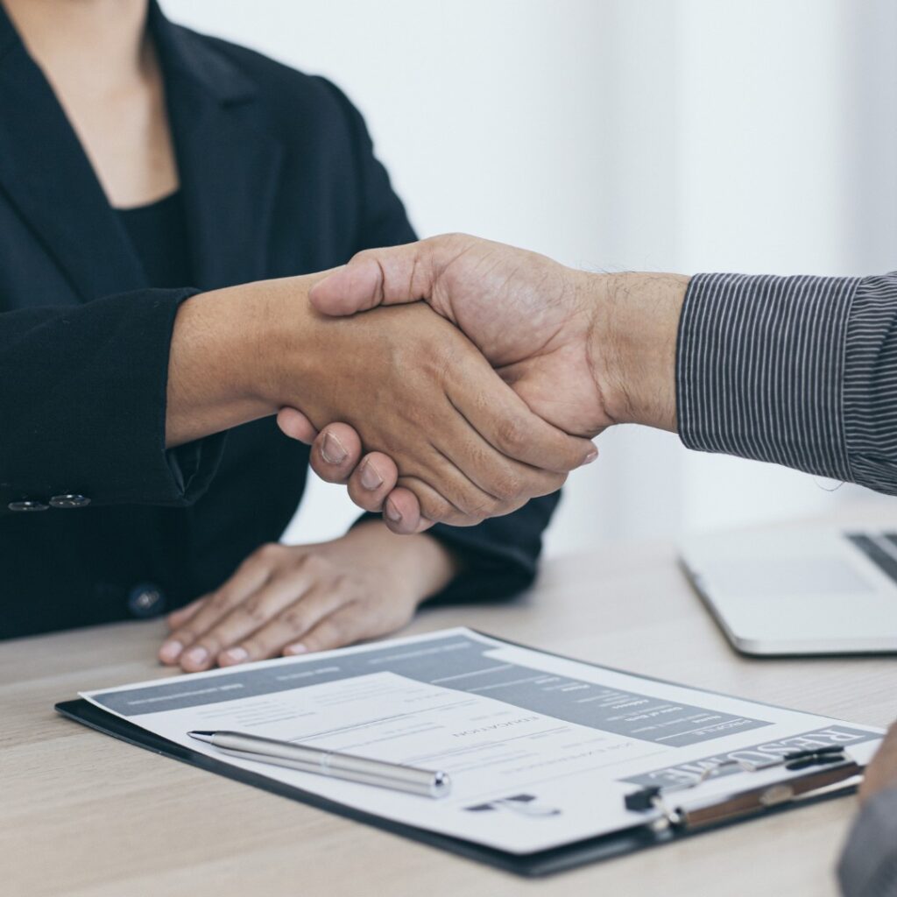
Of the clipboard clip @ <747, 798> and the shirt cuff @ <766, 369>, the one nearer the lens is the clipboard clip.
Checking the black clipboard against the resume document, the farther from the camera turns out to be the resume document.
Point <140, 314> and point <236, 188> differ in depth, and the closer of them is point <140, 314>.
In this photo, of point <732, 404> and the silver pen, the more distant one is point <732, 404>.
